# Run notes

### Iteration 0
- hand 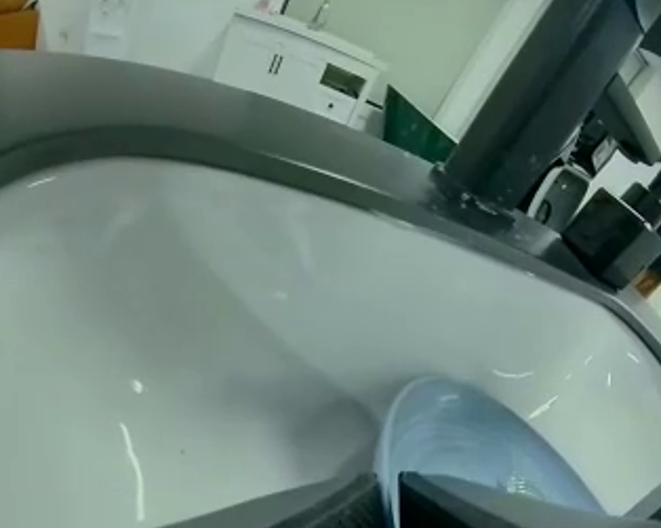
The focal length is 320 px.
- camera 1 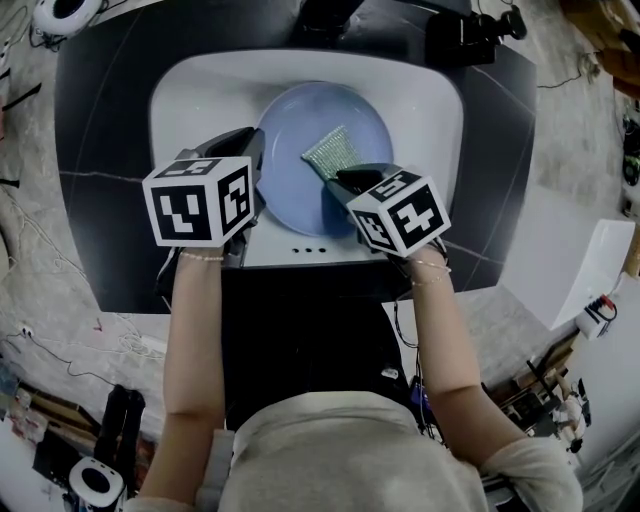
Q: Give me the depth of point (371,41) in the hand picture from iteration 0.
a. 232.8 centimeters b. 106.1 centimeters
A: a
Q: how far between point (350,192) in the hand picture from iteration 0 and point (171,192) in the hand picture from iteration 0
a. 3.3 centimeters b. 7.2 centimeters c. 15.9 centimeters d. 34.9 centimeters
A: b

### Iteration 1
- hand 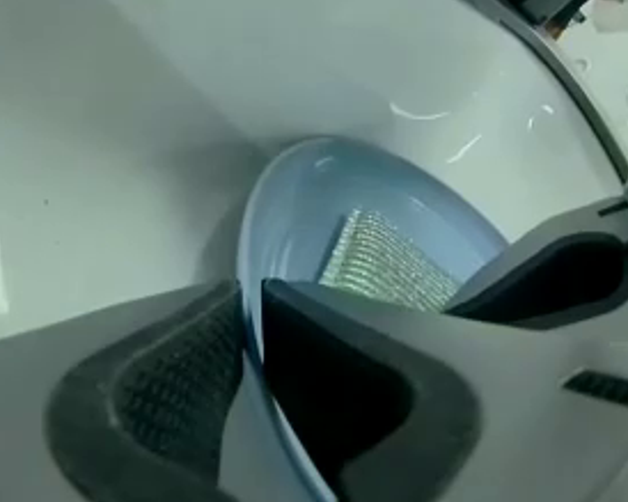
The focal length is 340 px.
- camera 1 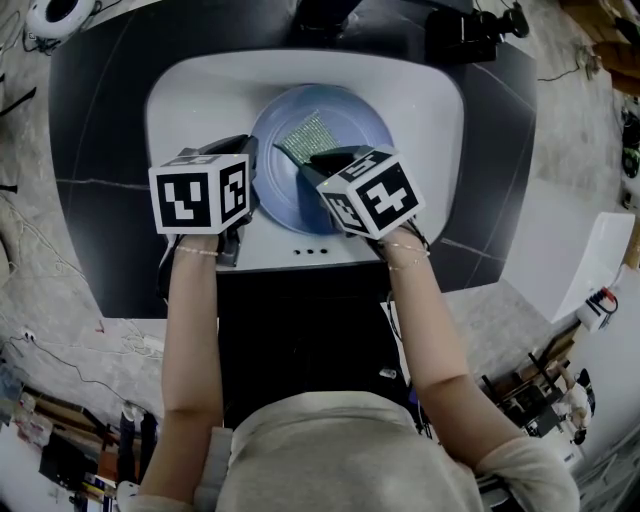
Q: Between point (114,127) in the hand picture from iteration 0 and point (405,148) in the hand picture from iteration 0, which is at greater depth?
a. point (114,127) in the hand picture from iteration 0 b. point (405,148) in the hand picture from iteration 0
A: b
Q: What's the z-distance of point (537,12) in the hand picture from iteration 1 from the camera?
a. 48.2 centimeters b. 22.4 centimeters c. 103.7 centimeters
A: b
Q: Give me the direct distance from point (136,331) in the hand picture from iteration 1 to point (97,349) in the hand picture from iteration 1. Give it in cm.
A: 1.0 centimeters
